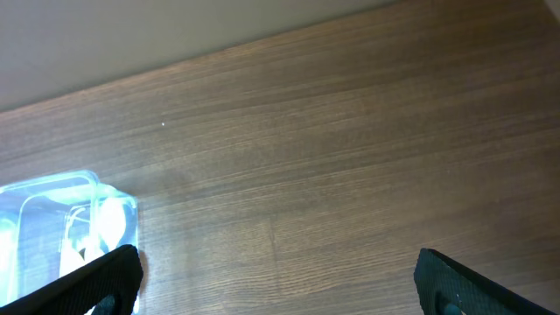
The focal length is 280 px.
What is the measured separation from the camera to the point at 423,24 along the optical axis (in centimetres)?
44.3

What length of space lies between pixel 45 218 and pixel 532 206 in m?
0.657

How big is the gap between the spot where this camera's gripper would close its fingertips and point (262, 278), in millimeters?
288

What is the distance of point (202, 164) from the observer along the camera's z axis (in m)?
0.412

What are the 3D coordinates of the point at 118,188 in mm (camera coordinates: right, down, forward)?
(-234, 47, 416)

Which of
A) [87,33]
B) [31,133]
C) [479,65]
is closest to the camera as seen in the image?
[87,33]

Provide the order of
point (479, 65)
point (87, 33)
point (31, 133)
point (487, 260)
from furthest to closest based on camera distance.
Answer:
1. point (31, 133)
2. point (479, 65)
3. point (87, 33)
4. point (487, 260)

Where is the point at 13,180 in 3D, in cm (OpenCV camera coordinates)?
(-41.2, 3.8, 43.8)

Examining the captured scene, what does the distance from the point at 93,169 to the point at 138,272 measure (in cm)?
40.9

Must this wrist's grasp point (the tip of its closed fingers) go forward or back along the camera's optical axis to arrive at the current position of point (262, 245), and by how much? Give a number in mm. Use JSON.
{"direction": "forward", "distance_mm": 274}

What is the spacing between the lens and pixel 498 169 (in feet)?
1.195

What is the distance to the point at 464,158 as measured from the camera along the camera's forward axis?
0.373 metres

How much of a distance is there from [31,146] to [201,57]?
0.311 metres

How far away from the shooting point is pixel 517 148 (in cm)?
37.0

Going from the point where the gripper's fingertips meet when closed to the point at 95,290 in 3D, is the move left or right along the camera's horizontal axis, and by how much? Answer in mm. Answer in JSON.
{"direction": "left", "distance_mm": 47}

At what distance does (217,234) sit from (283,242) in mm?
90

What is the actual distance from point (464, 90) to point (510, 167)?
0.120 meters

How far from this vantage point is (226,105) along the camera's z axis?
43.8 centimetres

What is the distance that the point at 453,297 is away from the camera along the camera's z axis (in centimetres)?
7.5

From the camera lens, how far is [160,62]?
0.473m

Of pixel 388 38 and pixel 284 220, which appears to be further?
pixel 388 38

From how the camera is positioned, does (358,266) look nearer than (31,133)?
Yes

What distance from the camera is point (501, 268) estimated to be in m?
0.330

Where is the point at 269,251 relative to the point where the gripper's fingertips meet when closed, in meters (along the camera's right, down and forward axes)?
(-0.010, 0.088, 0.271)

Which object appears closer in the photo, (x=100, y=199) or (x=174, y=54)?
(x=100, y=199)

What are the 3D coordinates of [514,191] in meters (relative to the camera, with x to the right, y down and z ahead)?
(0.299, 0.044, 0.354)

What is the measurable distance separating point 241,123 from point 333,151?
0.467 ft
